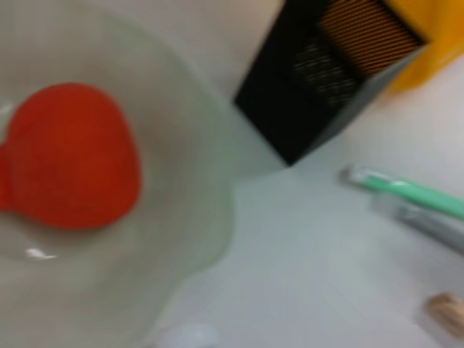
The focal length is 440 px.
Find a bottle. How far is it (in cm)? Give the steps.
Position in the image: (184, 336)
Edge pixels: (161, 335), (218, 335)
Size in pixels = 218 - 161 = 57 px
Real size ≈ 3.5 cm
Depth = focal length · real size / size in pixels = 440 · 3.5 / 57 = 27.0 cm
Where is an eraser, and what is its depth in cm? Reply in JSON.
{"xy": [448, 311], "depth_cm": 32.1}
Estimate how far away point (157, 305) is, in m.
0.26
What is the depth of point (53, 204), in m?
0.24
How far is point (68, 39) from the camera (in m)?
0.30
